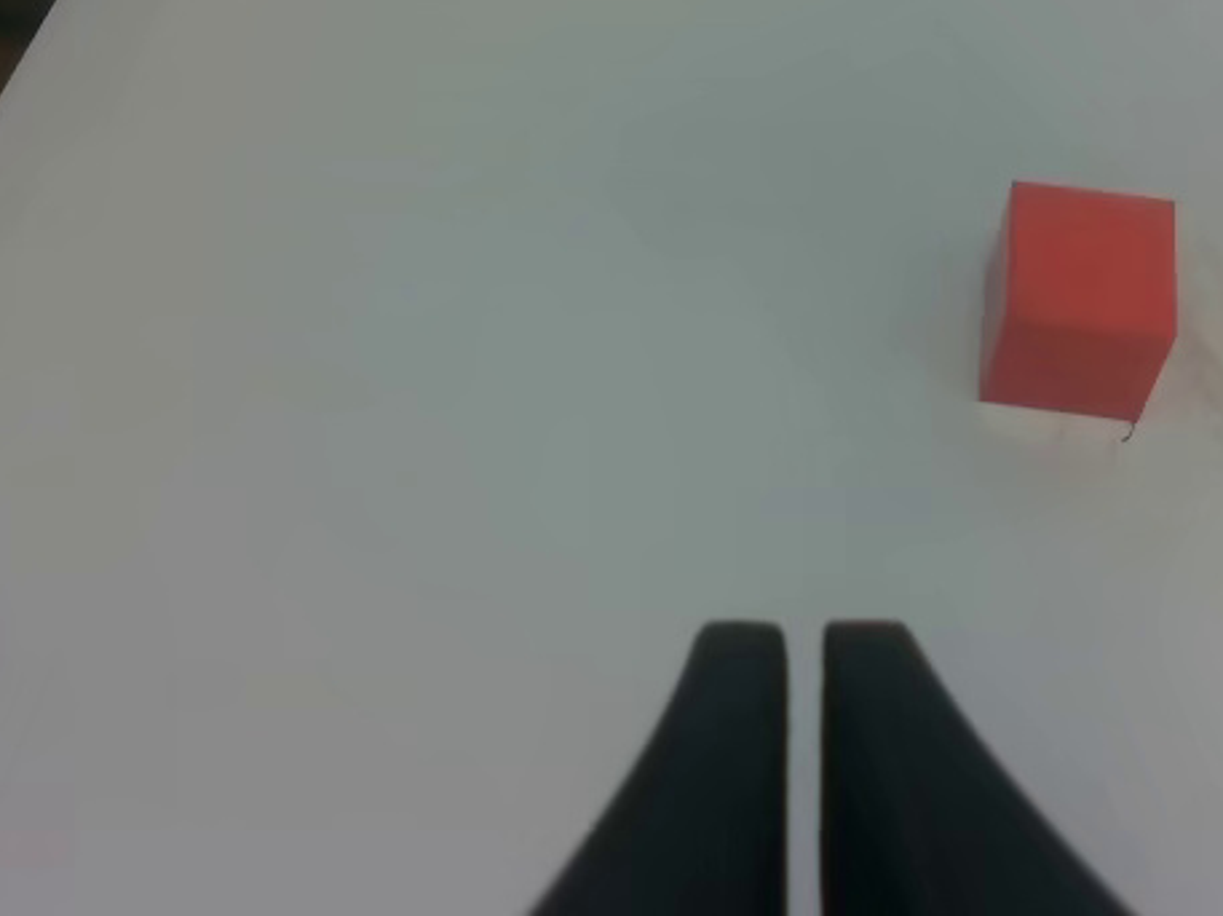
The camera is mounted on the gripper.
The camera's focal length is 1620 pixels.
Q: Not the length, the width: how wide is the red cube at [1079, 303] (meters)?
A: 0.043
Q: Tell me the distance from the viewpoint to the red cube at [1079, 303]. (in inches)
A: 14.3
